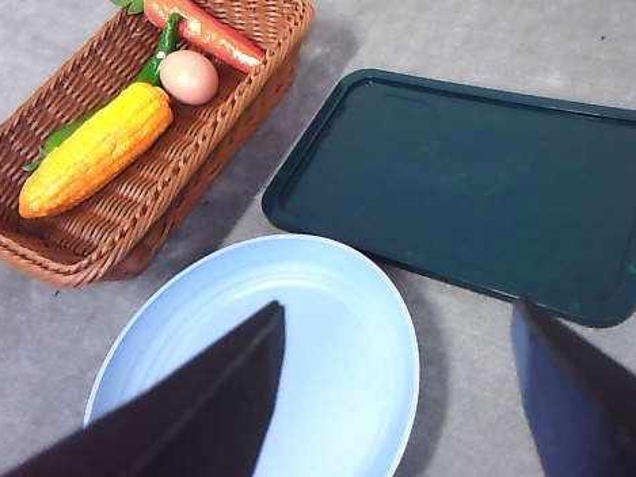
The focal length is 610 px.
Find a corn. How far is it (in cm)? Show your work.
Location: (129, 125)
Edges: (21, 215), (165, 94)
Size in pixels = sqrt((165 - 21)^2 + (215 - 94)^2) = 188 px
Real size ≈ 13.9 cm
Distance = focal length * real size / size in pixels = 610 * 13.9 / 188 = 45.1 cm
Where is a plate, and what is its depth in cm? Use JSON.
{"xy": [346, 407], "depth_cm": 35.2}
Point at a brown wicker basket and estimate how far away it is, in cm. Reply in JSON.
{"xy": [110, 247], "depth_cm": 38.7}
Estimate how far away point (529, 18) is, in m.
0.518
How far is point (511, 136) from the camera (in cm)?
43.8
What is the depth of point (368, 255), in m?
0.412
